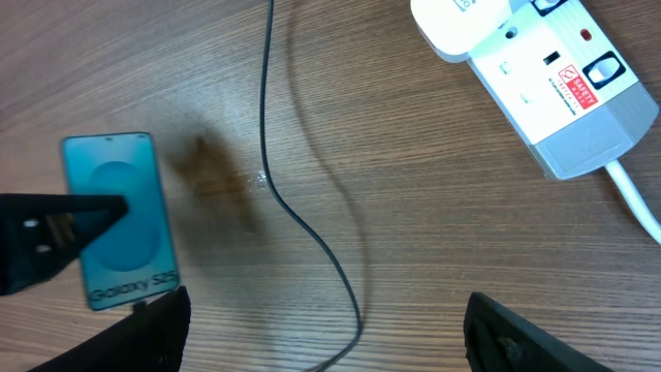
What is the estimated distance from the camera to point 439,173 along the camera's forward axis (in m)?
0.26

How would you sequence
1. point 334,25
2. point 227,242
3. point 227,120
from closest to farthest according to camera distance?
point 334,25, point 227,120, point 227,242

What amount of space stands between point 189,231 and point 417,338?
0.812 ft

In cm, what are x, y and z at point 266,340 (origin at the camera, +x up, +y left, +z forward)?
(-15.9, 6.2, 34.2)

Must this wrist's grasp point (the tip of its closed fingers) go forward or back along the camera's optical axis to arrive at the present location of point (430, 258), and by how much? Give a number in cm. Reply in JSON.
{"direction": "forward", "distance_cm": 17.6}

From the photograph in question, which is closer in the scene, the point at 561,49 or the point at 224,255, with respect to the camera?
the point at 561,49

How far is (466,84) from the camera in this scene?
242mm

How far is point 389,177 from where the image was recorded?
27.2 cm

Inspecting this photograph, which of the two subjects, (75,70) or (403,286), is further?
(75,70)

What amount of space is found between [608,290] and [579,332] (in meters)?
0.04

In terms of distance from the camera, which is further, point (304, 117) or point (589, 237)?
point (304, 117)

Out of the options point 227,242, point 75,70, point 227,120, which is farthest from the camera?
point 75,70

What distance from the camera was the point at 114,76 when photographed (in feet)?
1.18

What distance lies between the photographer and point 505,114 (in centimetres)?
22.6

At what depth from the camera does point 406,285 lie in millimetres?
281

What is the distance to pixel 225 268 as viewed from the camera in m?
0.34

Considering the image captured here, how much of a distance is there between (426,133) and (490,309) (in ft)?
0.63

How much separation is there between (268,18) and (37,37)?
0.31m

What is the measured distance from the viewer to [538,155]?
0.22m

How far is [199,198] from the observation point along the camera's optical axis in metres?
0.34

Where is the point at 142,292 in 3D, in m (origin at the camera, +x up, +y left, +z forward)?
(-0.091, 0.156, 0.280)

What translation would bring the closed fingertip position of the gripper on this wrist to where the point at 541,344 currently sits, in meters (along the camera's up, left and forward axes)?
(0.004, -0.042, -0.031)

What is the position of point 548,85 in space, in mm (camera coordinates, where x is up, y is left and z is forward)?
(61, -136, 204)

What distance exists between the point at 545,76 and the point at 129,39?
37.5cm

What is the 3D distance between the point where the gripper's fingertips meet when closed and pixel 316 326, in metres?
0.24

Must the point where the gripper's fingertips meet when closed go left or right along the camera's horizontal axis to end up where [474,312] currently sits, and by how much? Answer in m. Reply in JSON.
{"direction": "right", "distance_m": 0.040}

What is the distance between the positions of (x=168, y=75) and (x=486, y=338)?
1.152 ft
